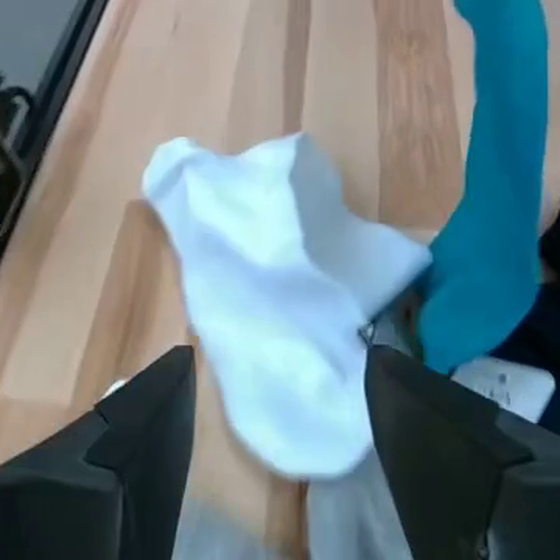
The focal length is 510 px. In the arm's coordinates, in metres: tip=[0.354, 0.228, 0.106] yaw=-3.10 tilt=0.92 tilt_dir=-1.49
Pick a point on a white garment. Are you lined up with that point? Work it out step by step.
White garment: pixel (294, 269)
Going straight down, the gripper lands at: (273, 459)
Error right in the picture: about 0.009 m
Error up in the picture: about 0.059 m
Picture right, in the arm's axes = (cos(yaw), sin(yaw)) = (cos(-3.10), sin(-3.10)) = (-0.999, -0.042)
Picture up, in the arm's axes = (-sin(yaw), cos(yaw)) = (0.042, -0.999)
Move = error right * picture right + error up * picture up = 0.009 * (-0.999, -0.042) + 0.059 * (0.042, -0.999) = (-0.007, -0.059) m
New position = tip + move = (0.354, 0.228) + (-0.007, -0.059) = (0.347, 0.169) m
Length of the move = sqrt((-0.007)^2 + (-0.059)^2) = 0.059 m
Lined up (within 0.02 m)? 0.059 >= 0.02, so no
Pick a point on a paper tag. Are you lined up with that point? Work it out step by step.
Paper tag: pixel (512, 383)
Going straight down, the gripper lands at: (273, 459)
Error right in the picture: about 0.085 m
Error up in the picture: about 0.021 m
Picture right, in the arm's axes = (cos(yaw), sin(yaw)) = (cos(-3.10), sin(-3.10)) = (-0.999, -0.042)
Picture up, in the arm's axes = (-sin(yaw), cos(yaw)) = (0.042, -0.999)
Move = error right * picture right + error up * picture up = 0.085 * (-0.999, -0.042) + 0.021 * (0.042, -0.999) = (-0.084, -0.025) m
New position = tip + move = (0.354, 0.228) + (-0.084, -0.025) = (0.270, 0.203) m
Length of the move = sqrt((-0.084)^2 + (-0.025)^2) = 0.088 m
Lined up (within 0.02 m)? 0.088 >= 0.02, so no
